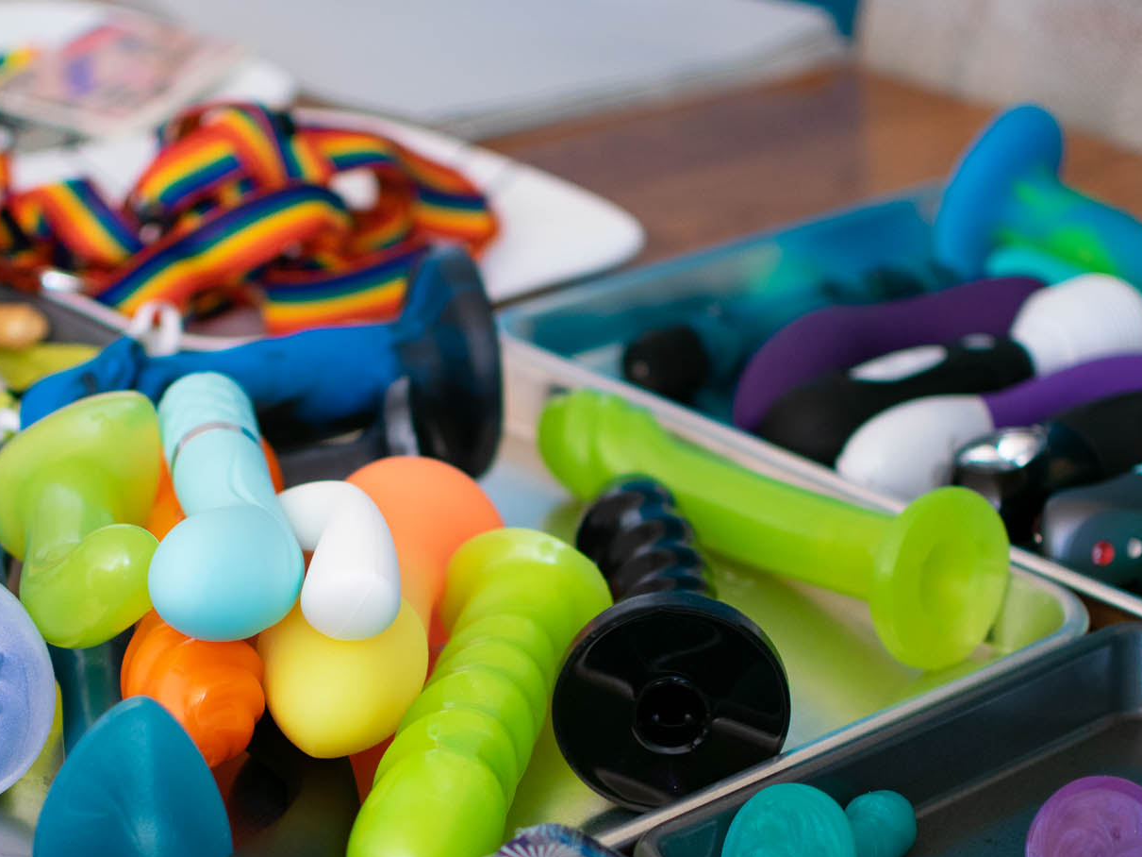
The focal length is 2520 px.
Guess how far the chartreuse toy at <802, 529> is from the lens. Somewhere near 31.8 inches.
